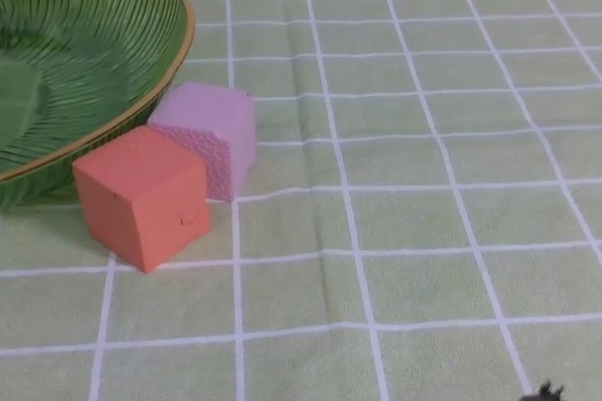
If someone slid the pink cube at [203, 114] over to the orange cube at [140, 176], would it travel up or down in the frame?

down

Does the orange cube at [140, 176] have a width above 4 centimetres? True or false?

True.

